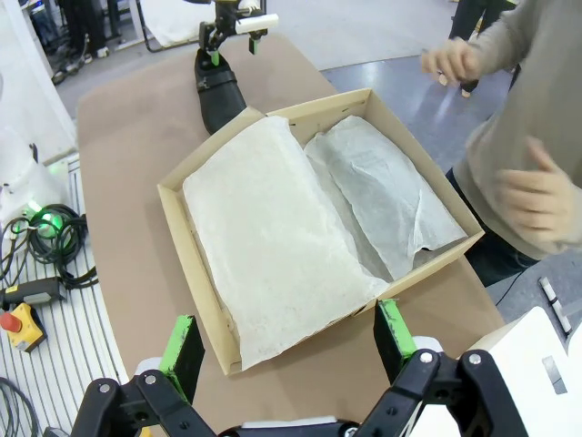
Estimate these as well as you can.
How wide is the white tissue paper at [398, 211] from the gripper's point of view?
About 12.6 cm.
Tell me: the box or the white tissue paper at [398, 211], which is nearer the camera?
The white tissue paper.
